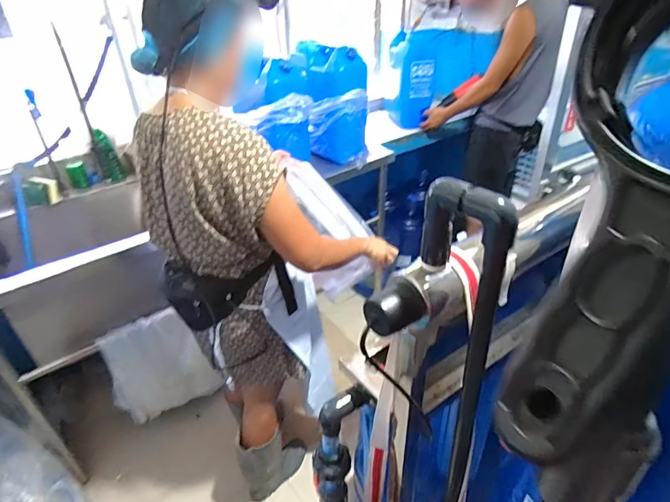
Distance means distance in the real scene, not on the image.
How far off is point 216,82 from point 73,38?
911 millimetres

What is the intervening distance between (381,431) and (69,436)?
1.422m

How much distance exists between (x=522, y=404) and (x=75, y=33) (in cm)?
168.7

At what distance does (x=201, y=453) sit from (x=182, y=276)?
0.915 meters

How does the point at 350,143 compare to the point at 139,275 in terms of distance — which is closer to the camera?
the point at 139,275

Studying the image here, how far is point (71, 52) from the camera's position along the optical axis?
4.531ft

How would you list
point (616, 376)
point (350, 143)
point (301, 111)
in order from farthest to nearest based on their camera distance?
point (350, 143) → point (301, 111) → point (616, 376)

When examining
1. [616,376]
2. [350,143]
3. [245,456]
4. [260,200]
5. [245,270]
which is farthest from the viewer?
[350,143]

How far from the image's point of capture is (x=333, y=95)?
4.773 ft

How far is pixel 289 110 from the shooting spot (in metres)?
1.322

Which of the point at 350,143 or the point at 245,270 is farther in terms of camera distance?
the point at 350,143

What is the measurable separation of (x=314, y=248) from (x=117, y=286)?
0.832 m

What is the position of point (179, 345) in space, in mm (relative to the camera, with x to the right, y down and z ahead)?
(-516, 314, 1389)

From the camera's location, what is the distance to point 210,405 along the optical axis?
5.521ft

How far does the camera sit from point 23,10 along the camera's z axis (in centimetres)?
157.4

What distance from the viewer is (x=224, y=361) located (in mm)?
1053

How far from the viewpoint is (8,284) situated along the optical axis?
1111mm

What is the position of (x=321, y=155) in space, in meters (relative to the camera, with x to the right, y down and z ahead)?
(-0.054, -0.370, 1.625)

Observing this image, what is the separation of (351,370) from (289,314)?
0.410m

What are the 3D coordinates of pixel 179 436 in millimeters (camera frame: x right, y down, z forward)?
(-588, 703, 1582)

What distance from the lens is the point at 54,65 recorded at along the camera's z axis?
57.57 inches

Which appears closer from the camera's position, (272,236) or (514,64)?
(272,236)

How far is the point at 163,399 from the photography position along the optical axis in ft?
4.678
